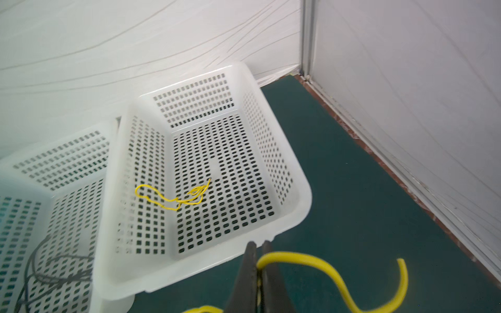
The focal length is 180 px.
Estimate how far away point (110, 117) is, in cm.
41.0
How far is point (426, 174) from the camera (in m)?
0.317
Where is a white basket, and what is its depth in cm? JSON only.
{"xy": [199, 131], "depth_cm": 43.1}
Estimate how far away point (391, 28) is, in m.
0.279
